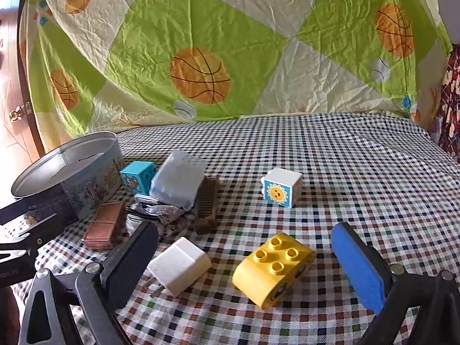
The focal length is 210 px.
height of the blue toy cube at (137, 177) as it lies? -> around 2 in
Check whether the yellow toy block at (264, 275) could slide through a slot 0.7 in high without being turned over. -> nope
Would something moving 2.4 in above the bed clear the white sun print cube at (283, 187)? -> yep
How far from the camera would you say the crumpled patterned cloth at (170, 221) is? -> around 8 in
